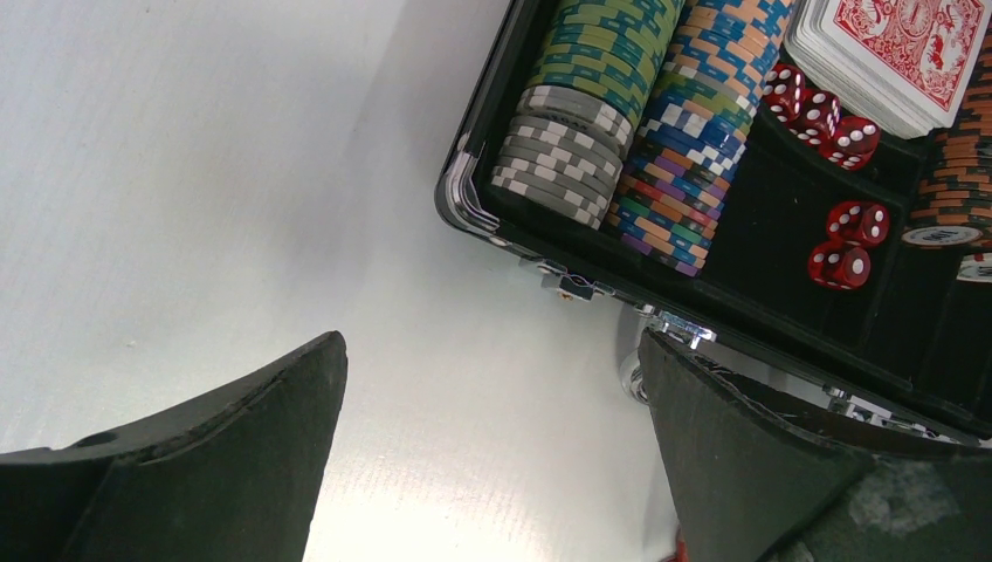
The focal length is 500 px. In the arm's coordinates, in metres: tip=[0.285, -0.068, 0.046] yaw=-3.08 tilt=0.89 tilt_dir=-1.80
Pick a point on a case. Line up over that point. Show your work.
Case: at (887, 340)
Going straight down, the gripper lands at: (457, 326)
Error right in the picture: about 0.202 m
Error up in the picture: about -0.014 m
Picture right, in the arm's axes = (cos(yaw), sin(yaw)) = (cos(-3.08), sin(-3.08)) = (-0.998, -0.062)
Picture up, in the arm's axes = (-sin(yaw), cos(yaw)) = (0.062, -0.998)
Move = error right * picture right + error up * picture up = 0.202 * (-0.998, -0.062) + (-0.014) * (0.062, -0.998) = (-0.202, 0.001) m
New position = tip + move = (0.285, -0.068) + (-0.202, 0.001) = (0.083, -0.067) m
Distance to move = sqrt((-0.202)^2 + 0.001^2) = 0.202 m
Lined up before moving (within 0.02 m)? 0.202 >= 0.02, so no
